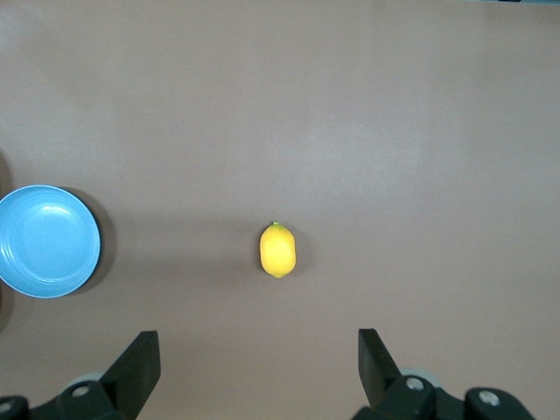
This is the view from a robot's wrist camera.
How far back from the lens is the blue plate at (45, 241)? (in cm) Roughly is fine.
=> About 60cm.
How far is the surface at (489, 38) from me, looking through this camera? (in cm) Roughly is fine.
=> About 57cm.
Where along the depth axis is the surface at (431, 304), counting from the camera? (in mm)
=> About 610mm.
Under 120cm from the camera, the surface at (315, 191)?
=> Yes.
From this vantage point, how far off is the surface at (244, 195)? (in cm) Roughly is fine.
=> About 60cm.
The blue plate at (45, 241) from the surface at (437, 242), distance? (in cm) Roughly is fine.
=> About 70cm.
